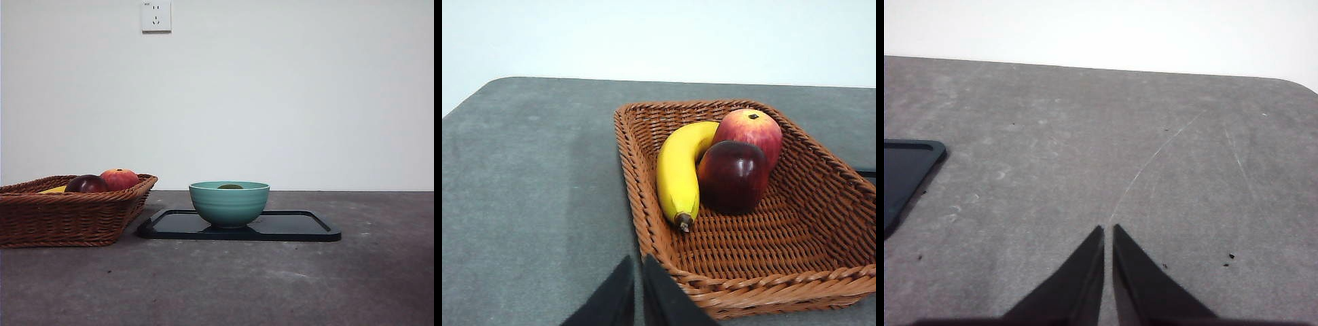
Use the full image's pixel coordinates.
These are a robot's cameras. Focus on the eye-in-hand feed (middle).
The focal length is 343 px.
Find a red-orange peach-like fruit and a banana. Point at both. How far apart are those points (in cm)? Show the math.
Red-orange peach-like fruit: at (748, 129), depth ≈ 34.4 cm
Banana: at (678, 170), depth ≈ 32.7 cm
Gap across the image ≈ 8.3 cm
Depth gap = 34.4 − 32.7 = 1.7 cm
Distance = √(gap across the image² + depth gap²) = √(8.3² + 1.7²) = 8.5 cm
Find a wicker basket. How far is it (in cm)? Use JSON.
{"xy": [816, 281], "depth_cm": 21.0}
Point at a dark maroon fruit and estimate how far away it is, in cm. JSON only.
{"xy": [732, 175], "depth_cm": 30.6}
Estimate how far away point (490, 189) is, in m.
0.380
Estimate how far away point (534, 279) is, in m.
0.274
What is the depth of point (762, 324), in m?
0.243
